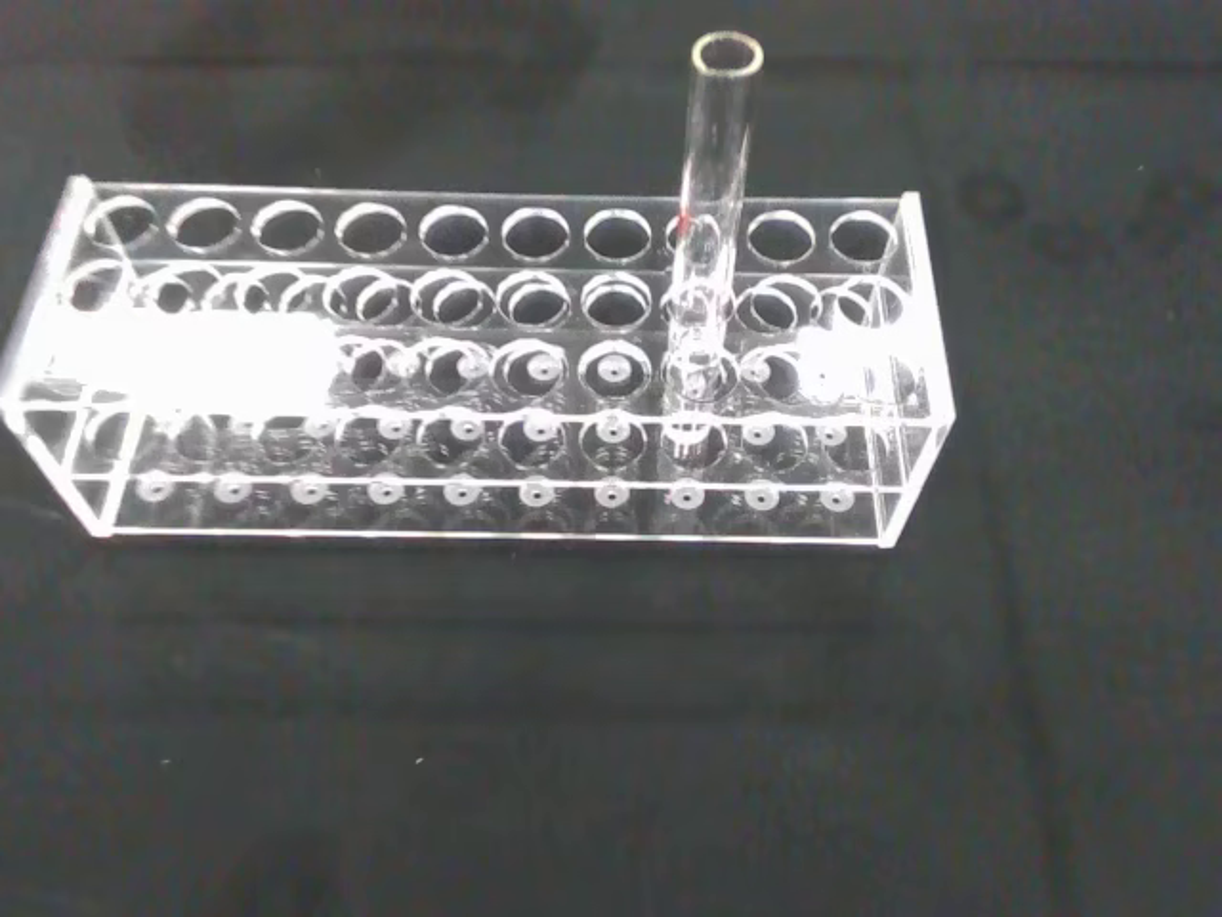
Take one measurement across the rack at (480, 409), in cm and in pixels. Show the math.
True span ≈ 10.4 cm
Edges: (474, 535), (481, 195)
Span in pixels = √((481 - 474)² + (535 - 195)²) = 340 px
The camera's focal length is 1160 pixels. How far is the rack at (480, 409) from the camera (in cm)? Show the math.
Distance = focal length × true span / span in pixels = 1160 × 10.4 / 340 = 35.5 cm
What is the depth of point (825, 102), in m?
0.47
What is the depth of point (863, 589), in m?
0.36
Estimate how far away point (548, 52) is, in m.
0.48
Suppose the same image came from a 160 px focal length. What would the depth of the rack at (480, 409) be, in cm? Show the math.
Distance = focal length × true span / span in pixels = 160 × 10.4 / 340 = 4.9 cm
